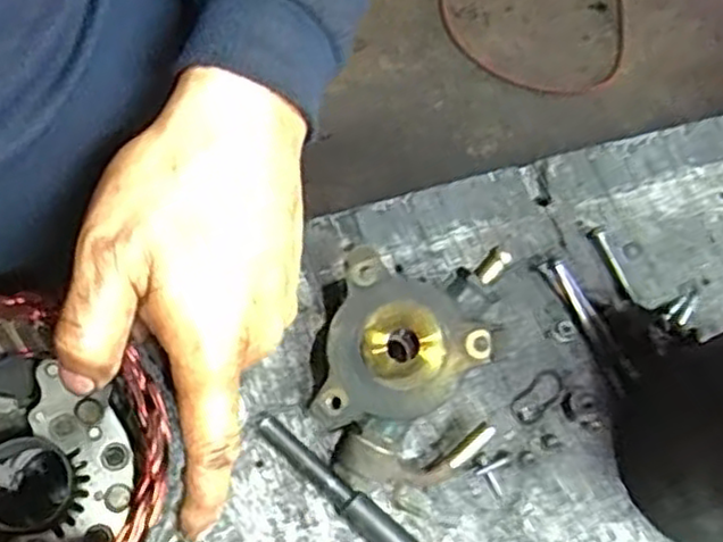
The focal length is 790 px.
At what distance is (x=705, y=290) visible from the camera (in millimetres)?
486

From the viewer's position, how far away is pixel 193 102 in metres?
0.281

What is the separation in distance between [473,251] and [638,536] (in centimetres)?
17.7

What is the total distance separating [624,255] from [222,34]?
297 mm

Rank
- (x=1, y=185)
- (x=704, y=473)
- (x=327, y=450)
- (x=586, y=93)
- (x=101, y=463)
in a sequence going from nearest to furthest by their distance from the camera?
(x=1, y=185) < (x=101, y=463) < (x=704, y=473) < (x=327, y=450) < (x=586, y=93)

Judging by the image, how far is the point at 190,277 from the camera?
0.273 metres

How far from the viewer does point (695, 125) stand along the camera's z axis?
526mm

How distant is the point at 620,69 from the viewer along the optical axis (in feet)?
5.186

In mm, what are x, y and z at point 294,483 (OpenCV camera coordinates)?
(-36, 112, 413)

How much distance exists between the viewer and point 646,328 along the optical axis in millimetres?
465

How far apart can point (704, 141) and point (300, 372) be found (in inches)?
11.54

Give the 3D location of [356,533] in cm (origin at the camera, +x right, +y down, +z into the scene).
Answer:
(-0.4, 13.6, 40.7)

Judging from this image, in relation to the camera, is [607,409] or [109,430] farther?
[607,409]

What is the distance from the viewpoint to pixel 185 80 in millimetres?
283

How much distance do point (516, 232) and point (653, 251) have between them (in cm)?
8.1

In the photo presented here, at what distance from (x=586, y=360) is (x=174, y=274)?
10.73 inches

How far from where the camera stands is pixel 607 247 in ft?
1.583

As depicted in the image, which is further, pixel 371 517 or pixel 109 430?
pixel 371 517

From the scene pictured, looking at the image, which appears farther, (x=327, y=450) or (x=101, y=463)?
(x=327, y=450)

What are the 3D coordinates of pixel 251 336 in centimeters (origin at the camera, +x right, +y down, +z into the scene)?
(-4.2, 2.5, 29.0)

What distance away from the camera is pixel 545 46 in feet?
5.192

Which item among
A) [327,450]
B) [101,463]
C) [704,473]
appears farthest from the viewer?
[327,450]

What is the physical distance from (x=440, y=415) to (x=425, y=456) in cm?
2.4
